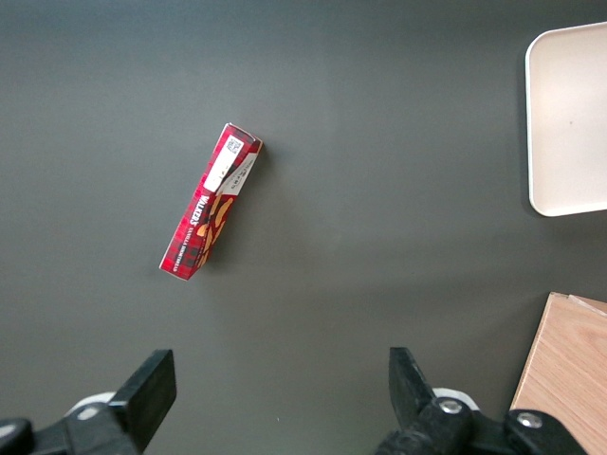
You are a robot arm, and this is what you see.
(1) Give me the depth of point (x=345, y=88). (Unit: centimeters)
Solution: 53.5
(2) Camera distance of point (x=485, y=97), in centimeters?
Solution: 53.8
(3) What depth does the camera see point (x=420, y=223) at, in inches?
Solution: 22.3
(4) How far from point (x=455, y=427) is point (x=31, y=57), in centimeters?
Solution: 68.0
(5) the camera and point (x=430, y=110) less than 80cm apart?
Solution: Yes.
